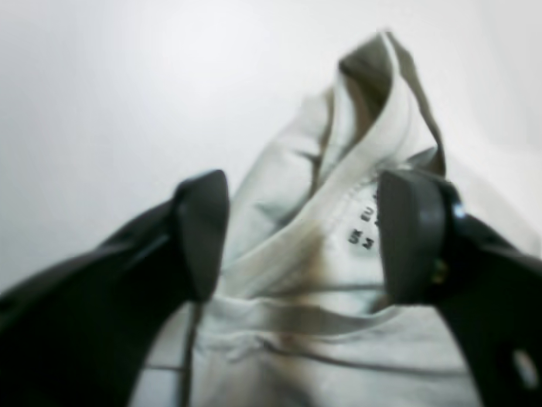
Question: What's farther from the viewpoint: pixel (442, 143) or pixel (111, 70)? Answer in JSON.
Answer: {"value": "pixel (442, 143)"}

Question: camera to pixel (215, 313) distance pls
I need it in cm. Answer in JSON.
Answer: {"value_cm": 17.9}

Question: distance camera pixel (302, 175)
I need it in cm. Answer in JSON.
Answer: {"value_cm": 18.4}

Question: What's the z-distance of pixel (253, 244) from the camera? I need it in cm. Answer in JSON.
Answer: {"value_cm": 17.7}

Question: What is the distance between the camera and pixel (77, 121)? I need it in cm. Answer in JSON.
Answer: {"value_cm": 16.1}

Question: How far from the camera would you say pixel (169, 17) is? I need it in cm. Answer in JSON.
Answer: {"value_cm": 16.9}

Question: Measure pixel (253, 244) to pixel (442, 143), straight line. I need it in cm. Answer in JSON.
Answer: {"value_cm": 17.0}

